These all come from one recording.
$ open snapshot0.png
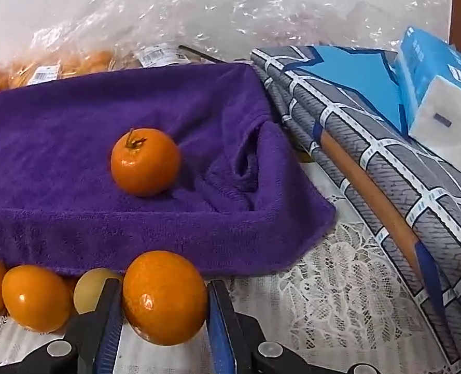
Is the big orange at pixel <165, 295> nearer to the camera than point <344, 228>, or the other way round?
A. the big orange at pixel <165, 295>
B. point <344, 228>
A.

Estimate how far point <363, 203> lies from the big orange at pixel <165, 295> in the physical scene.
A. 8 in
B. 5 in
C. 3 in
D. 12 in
B.

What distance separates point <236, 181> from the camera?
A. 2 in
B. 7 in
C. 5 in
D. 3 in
B.

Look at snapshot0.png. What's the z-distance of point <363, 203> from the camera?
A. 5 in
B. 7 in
B.

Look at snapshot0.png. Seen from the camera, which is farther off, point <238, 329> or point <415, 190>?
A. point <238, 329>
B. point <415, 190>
B.

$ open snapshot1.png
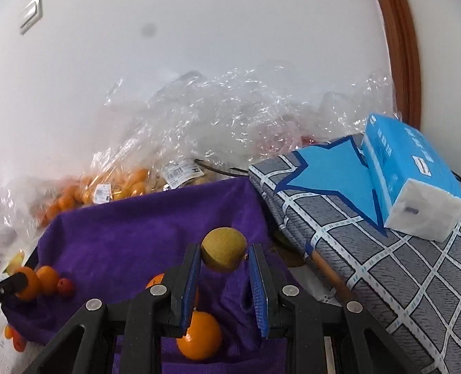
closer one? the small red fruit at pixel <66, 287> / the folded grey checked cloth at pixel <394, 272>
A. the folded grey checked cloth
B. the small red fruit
A.

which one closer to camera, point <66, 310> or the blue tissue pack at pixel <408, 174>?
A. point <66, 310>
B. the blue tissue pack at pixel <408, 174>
B.

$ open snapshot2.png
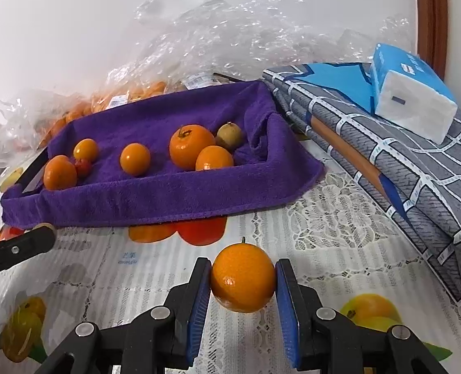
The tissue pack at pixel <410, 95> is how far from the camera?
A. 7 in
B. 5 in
A.

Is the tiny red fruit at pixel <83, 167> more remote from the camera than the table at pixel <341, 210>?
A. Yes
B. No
A.

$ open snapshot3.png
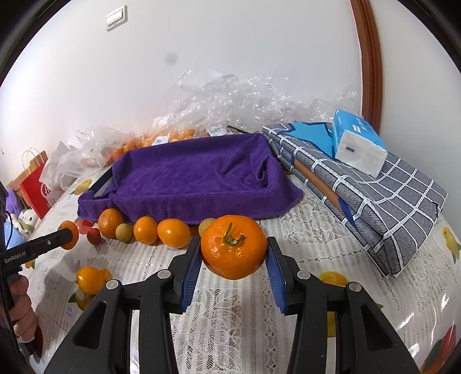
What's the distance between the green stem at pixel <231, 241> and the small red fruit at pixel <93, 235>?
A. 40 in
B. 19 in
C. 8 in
C.

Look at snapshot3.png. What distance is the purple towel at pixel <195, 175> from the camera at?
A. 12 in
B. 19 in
A.

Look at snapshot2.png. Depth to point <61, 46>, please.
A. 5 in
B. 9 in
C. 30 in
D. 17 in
D.

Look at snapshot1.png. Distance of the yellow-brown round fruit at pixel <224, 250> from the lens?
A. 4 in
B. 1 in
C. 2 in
A.

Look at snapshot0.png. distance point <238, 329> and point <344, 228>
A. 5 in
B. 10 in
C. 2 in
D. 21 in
A.

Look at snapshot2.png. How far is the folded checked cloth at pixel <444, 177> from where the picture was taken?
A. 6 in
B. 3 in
A.

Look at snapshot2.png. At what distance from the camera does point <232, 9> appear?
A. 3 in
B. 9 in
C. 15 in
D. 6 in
C.

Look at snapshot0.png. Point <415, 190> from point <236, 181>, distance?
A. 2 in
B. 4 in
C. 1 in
B.

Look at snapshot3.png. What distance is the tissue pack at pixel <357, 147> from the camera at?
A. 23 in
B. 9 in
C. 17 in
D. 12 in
B.

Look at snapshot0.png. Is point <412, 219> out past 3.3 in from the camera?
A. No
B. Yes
B.

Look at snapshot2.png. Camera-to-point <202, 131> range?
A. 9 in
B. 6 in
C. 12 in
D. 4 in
A.

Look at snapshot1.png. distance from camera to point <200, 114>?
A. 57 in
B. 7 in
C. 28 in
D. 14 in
D.

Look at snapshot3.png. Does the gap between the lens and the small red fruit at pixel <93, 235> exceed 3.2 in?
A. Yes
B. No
A.

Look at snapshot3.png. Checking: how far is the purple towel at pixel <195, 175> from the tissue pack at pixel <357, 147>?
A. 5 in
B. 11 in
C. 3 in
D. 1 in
B.

